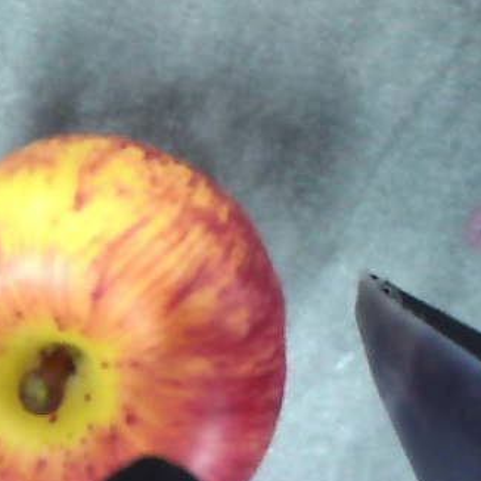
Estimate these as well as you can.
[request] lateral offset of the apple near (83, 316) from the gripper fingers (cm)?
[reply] 0.9 cm left
